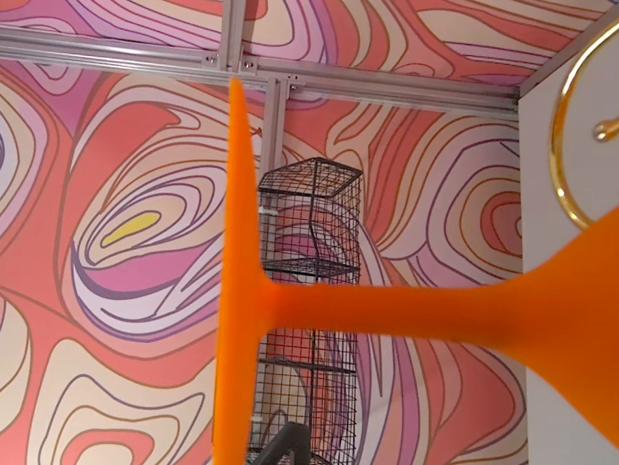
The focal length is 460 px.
Checking: how far is pixel [426, 93] from my camera right now? Use mm. Digits only.

806

Compute the depth of pixel [29, 186] in camera coordinates. Use mm. Digits only.

651

Pixel [523, 100] is how far from the camera? Use mm. Digits only.

791

